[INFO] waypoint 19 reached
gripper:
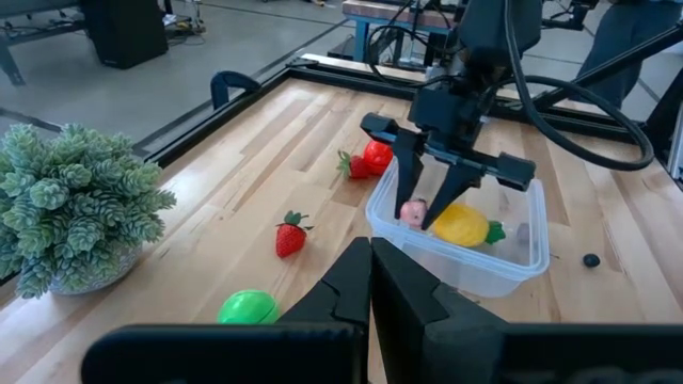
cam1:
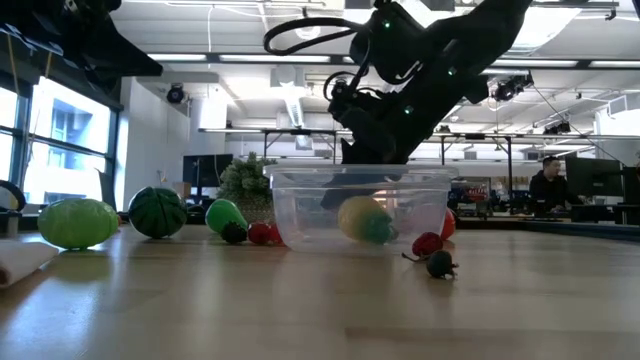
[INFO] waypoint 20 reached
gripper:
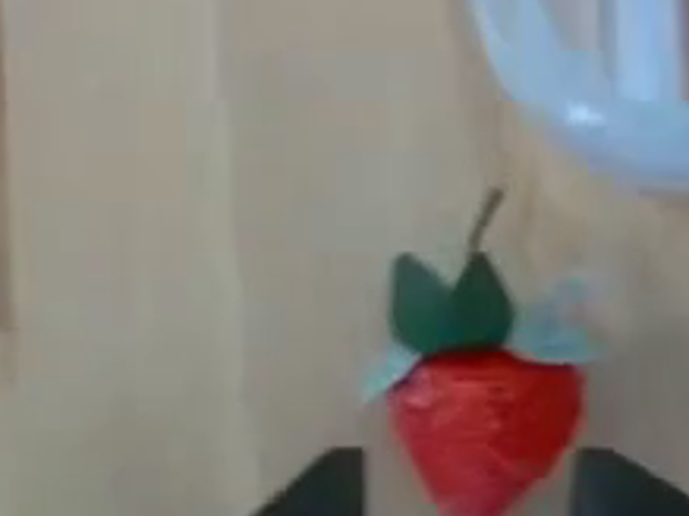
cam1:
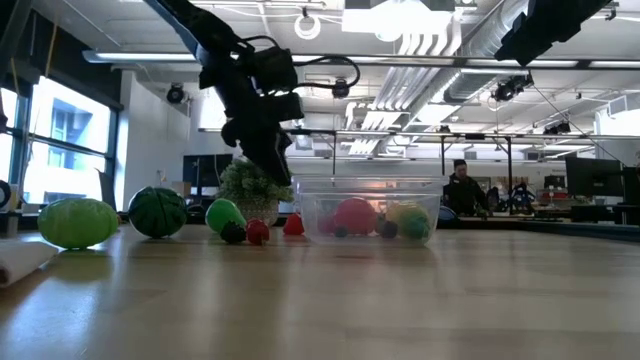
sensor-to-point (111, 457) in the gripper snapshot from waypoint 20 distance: 7 in
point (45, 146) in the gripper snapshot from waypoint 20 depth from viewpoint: 8 in
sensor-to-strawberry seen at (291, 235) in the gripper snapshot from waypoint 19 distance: 14 in
